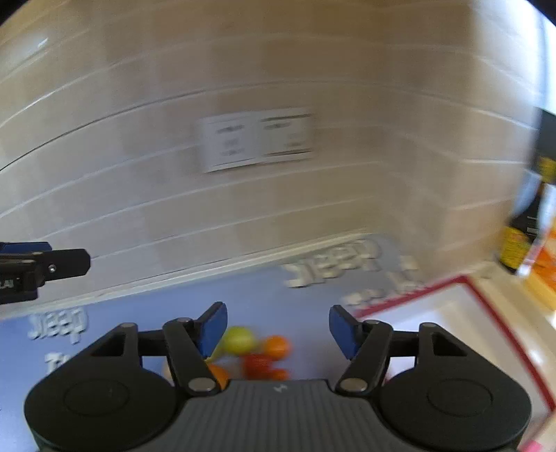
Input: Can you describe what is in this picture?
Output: Black gripper parts are in front of a blue patterned surface with small colourful round items and a red-edged white object, beside a tiled wall with sockets or switches.
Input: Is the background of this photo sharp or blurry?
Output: Somewhat blurry
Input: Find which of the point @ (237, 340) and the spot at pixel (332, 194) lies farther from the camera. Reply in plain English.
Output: The spot at pixel (332, 194) lies farther out.
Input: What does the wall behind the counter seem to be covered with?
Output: Glossy beige tiles
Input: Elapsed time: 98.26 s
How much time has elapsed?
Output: The elapsed time is 98.26 seconds.
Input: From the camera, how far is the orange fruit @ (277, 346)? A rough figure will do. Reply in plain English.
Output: Its depth is about 35 centimeters.
